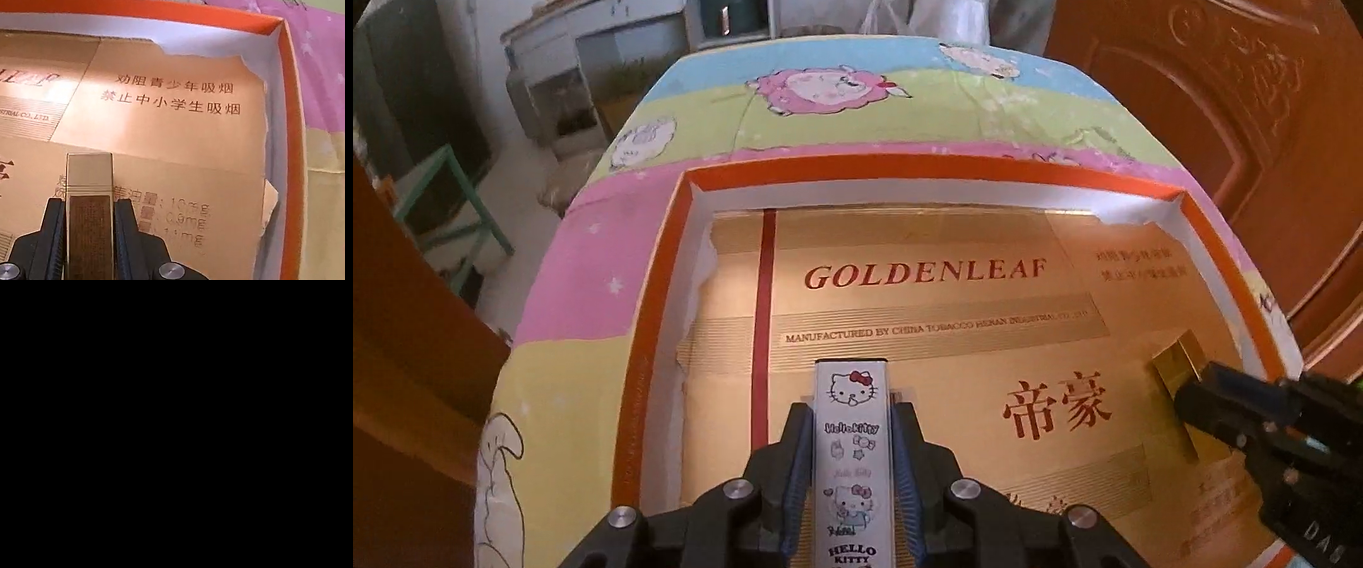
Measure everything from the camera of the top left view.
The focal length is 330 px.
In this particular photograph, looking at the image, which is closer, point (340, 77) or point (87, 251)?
point (87, 251)

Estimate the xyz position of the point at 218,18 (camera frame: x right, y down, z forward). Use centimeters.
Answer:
(2.8, -6.7, 17.4)

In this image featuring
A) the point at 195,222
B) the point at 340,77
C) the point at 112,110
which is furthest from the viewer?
the point at 340,77

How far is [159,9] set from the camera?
176mm

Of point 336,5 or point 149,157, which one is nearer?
point 149,157

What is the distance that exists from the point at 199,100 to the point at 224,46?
0.039 metres

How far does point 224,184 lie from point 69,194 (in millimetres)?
68

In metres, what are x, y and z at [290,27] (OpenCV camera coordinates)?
(0.092, -0.080, 0.222)

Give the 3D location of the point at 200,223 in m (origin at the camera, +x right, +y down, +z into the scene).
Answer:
(0.013, 0.035, 0.134)

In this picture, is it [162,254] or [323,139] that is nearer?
[162,254]

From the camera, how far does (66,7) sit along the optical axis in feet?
0.596

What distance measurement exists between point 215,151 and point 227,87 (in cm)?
4.2

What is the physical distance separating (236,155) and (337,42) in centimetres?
14.1

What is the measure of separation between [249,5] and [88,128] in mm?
161

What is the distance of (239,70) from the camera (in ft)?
0.603

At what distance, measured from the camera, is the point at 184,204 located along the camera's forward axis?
139 mm

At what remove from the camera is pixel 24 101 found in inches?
6.55

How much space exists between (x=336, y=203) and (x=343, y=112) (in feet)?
0.199

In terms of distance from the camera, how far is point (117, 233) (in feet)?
0.335

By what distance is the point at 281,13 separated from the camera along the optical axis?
0.761ft

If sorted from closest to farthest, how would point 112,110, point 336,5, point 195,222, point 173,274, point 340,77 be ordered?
point 173,274, point 195,222, point 112,110, point 340,77, point 336,5

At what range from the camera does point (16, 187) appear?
0.138 metres

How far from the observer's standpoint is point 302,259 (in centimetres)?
10.1
